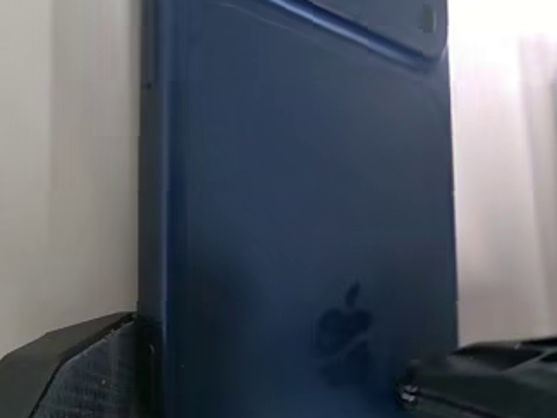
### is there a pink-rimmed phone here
No

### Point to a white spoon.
Not in this picture

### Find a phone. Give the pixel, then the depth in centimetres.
column 294, row 293, 11.0 centimeters

